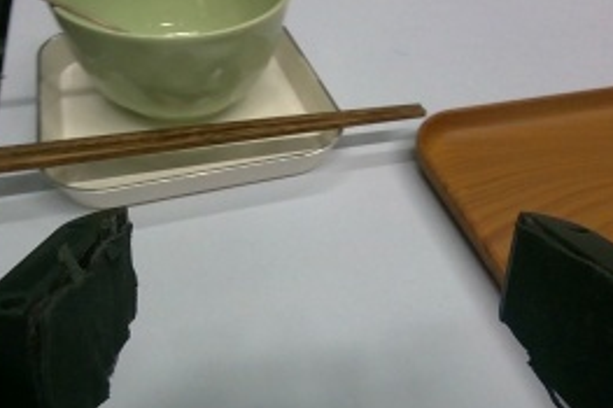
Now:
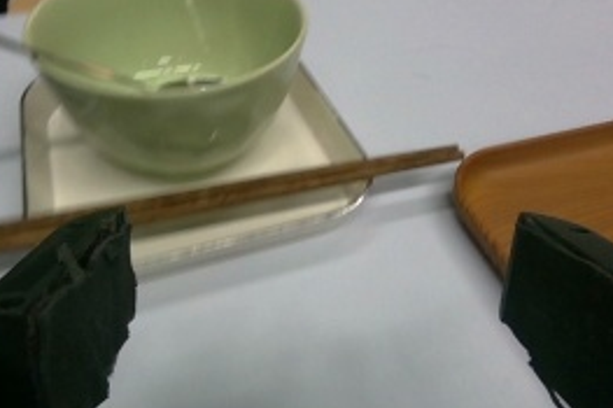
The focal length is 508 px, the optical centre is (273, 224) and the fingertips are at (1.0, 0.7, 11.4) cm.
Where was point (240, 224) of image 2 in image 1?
[225, 161]
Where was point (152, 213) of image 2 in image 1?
[148, 145]
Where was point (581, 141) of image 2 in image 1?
[536, 109]
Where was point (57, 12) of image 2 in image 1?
out of view
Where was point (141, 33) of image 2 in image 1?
out of view
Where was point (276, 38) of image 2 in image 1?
[265, 4]
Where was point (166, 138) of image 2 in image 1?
[164, 82]
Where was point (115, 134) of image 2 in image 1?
[121, 79]
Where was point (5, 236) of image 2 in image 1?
[21, 157]
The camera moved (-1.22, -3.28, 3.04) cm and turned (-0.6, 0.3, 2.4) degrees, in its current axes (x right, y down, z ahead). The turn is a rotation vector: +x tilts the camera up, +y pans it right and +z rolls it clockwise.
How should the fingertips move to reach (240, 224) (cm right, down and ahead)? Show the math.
Match in image 1: (225, 161)
Lens distortion: small
With the camera's turn undone = (225, 161) rotated by (0.6, -0.3, -2.4) degrees = (220, 158)
Disparity in y = 158 - 224 = -66 px
Pixels from centre = 158 - 224 = -66 px
Depth = (focal length × move down - pixels from centre × move ahead) / disparity = (508 × (-3.28) - (-66) × 3.04) / (-66) = (-1666.24 - (-200.64)) / (-66) = -1465.6 / (-66) = 22.2 cm
Right of the camera = (x - centre x) × depth / focal length = (240 - 273) × 22.2 / 508 = -1.4 cm
Down from the camera = (y - centre y) × depth / focal length = (224 - 224) × 22.2 / 508 = 0.0 cm
Offset = (right, down, depth) - fingertips = (-1.4, 0.0, 22.2) - (1.0, 0.7, 11.4) = (-2.4, -0.7, 10.8) cm
Between the fingers? no
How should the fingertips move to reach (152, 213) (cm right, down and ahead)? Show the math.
Match in image 1: (148, 145)
Lens distortion: small
With the camera's turn undone = (148, 145) rotated by (0.6, -0.3, -2.4) degrees = (142, 145)
Disparity in y = 145 - 213 = -68 px
Pixels from centre = 145 - 224 = -79 px
Depth = (focal length × move down - pixels from centre × move ahead) / disparity = (508 × (-3.28) - (-79) × 3.04) / (-68) = (-1666.24 - (-240.16)) / (-68) = -1426.08 / (-68) = 21.0 cm
Right of the camera = (x - centre x) × depth / focal length = (152 - 273) × 21.0 / 508 = -5.0 cm
Down from the camera = (y - centre y) × depth / focal length = (213 - 224) × 21.0 / 508 = -0.5 cm
Offset = (right, down, depth) - fingertips = (-5.0, -0.5, 21.0) - (1.0, 0.7, 11.4) = (-6.0, -1.2, 9.6) cm
Between the fingers? no
